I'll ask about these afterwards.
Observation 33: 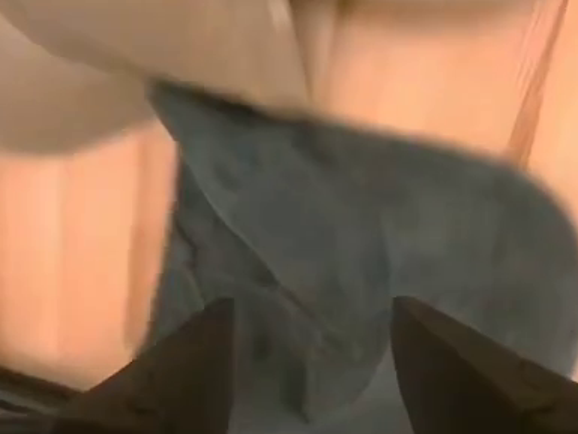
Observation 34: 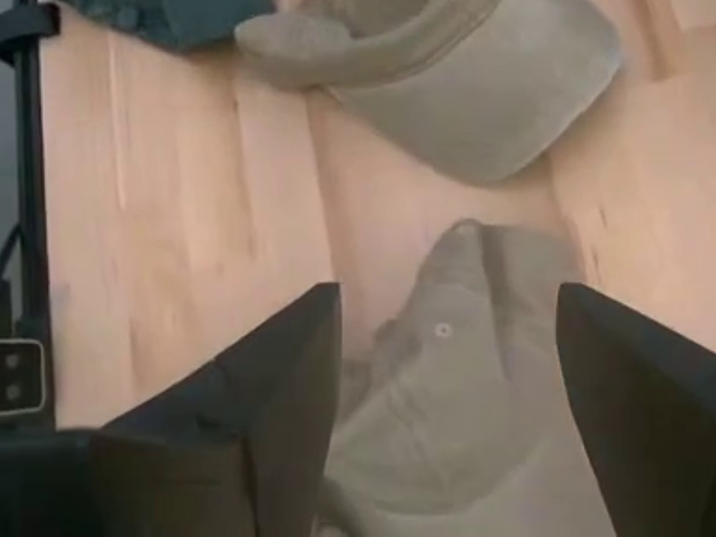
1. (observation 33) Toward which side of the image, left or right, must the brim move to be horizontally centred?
Right
